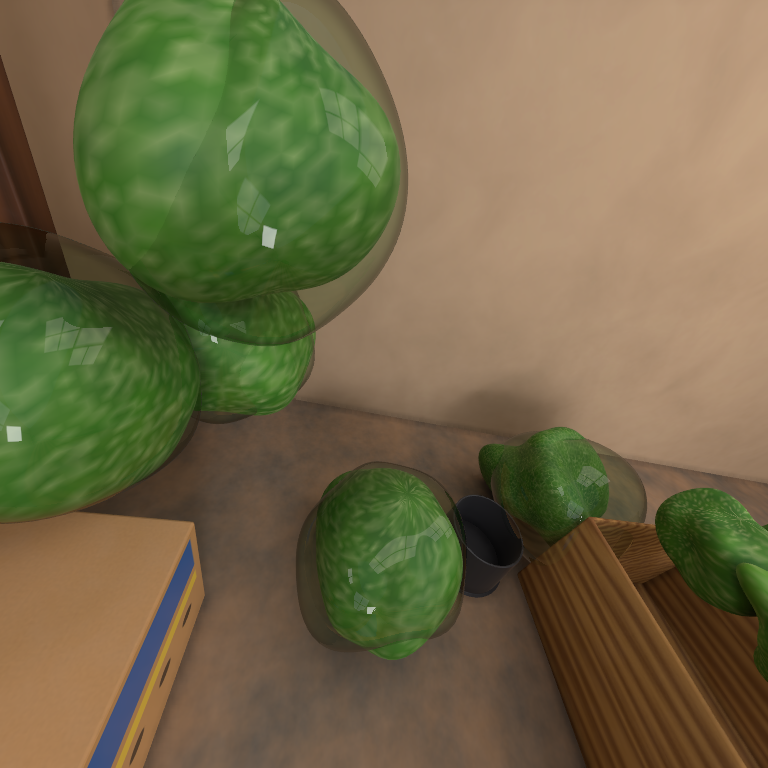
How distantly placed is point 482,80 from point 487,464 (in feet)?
4.30

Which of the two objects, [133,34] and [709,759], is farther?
[709,759]

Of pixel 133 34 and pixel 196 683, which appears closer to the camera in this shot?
pixel 133 34

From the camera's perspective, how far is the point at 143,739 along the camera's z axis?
0.59m

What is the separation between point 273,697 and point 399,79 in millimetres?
1675

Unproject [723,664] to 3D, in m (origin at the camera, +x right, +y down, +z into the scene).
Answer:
(1.115, 0.921, 1.005)

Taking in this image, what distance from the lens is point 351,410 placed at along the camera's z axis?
1.63 metres

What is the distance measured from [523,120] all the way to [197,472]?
1613 millimetres

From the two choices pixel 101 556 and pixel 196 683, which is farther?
pixel 196 683

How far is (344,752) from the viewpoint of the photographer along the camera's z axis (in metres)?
0.71

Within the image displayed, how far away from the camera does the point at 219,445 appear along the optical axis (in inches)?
48.97

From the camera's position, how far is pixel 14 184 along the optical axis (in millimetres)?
520

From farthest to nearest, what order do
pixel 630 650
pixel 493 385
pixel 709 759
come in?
pixel 493 385 > pixel 630 650 > pixel 709 759

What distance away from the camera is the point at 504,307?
132.6cm

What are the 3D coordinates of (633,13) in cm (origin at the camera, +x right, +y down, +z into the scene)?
(67.3, -99.9, 82.5)

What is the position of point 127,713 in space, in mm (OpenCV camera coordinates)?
(-407, 523, 486)

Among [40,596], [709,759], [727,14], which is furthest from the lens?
[727,14]

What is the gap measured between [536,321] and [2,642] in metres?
1.68

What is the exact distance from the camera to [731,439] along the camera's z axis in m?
1.96

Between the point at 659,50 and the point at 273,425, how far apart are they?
5.914ft

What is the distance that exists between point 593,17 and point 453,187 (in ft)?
1.66

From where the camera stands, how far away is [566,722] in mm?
867

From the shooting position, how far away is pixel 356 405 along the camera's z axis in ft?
5.33
